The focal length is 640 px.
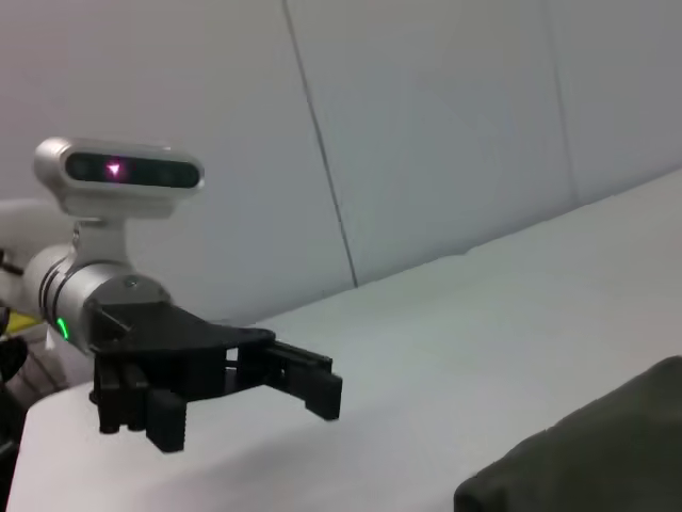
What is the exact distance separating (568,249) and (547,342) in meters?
0.273

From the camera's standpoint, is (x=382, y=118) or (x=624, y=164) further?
(x=624, y=164)

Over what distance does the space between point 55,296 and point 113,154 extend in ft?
0.325

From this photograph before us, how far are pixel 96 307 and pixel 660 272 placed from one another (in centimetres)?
55.8

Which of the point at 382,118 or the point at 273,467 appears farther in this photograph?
the point at 382,118

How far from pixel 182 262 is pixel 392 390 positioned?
373mm

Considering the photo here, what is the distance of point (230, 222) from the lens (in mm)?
836

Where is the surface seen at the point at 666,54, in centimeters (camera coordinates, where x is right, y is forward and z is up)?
(50.6, 103.4, 32.2)

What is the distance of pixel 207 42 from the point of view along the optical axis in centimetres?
77.3

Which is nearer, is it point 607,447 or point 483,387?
point 607,447

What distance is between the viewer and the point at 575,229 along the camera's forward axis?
0.892 meters

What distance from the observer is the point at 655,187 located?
39.54 inches

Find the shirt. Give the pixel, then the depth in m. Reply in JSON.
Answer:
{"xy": [597, 448], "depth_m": 0.359}

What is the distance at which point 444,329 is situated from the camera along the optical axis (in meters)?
0.675

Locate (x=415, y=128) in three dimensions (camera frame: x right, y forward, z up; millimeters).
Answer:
(94, 901, 181)

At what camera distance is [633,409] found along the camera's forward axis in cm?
37.5

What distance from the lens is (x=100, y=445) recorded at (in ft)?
2.022

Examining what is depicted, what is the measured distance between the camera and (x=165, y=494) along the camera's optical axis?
0.503 meters
